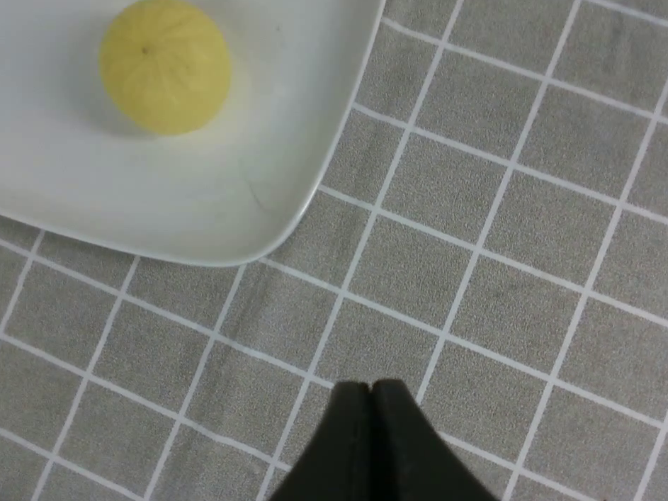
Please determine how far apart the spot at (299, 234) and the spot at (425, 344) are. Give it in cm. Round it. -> 8 cm.
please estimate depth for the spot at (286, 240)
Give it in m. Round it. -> 0.30 m.
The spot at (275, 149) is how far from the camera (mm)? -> 294 mm.
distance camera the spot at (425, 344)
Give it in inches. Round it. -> 11 in.
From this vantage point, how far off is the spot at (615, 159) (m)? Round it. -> 0.28 m.
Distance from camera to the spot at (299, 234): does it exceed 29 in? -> No.
